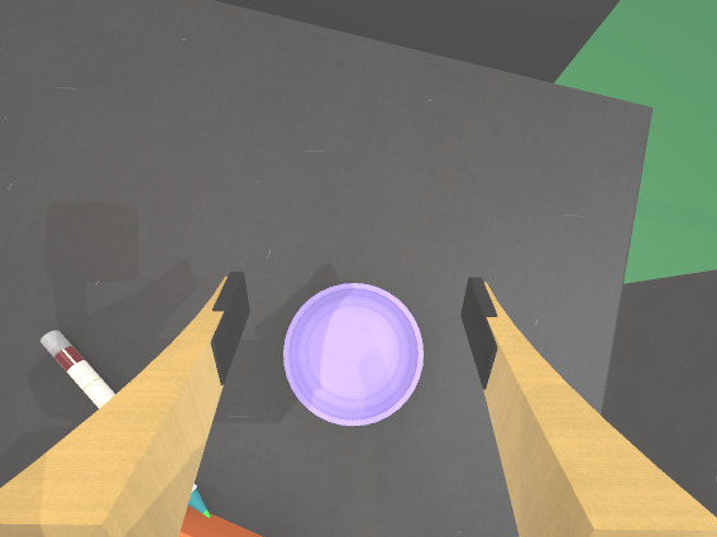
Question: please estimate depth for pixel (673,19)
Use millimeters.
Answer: Looks like 1026 mm.

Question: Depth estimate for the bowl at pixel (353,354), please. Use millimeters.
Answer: I'd say 244 mm.

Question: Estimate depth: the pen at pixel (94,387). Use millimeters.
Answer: Somewhere near 236 mm.

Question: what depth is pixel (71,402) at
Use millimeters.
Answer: It's about 245 mm away.

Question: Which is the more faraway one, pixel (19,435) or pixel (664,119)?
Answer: The more distant is pixel (664,119).

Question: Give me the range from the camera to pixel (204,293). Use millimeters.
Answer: Close to 253 mm.

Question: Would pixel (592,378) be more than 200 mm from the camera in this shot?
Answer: Yes.

